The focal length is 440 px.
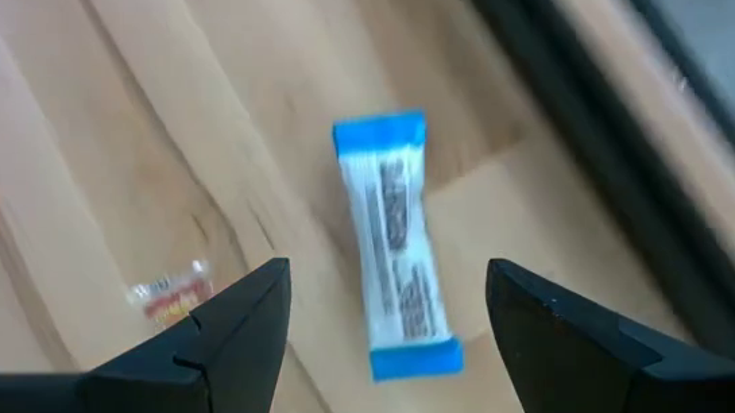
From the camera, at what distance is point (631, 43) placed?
14.8cm

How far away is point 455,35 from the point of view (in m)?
0.167

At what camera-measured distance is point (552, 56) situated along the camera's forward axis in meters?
0.151

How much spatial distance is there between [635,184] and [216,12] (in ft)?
0.575

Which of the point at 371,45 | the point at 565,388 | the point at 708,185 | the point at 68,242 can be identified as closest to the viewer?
the point at 565,388

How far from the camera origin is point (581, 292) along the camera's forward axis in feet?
0.516

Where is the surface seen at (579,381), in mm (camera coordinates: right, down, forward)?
(35, 29, 73)

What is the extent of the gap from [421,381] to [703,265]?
4.03 inches

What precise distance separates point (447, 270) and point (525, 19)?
9.3 centimetres

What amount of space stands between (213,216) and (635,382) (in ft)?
0.531

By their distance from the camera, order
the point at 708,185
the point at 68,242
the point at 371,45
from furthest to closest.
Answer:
the point at 68,242 > the point at 371,45 > the point at 708,185

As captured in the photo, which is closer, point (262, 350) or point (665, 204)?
point (262, 350)

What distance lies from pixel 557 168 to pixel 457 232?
4.3 centimetres

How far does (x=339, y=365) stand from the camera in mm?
173

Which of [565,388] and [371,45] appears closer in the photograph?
[565,388]

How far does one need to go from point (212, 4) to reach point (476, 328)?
0.562ft

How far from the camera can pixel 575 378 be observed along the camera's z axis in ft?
0.242

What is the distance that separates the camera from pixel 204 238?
0.185m

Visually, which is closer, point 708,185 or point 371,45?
point 708,185

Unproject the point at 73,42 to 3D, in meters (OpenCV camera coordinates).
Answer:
(-0.137, -0.076, 0.199)

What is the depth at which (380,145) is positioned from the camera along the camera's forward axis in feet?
0.517

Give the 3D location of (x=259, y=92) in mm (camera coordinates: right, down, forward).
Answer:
(-45, -47, 181)

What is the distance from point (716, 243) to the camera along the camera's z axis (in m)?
0.140
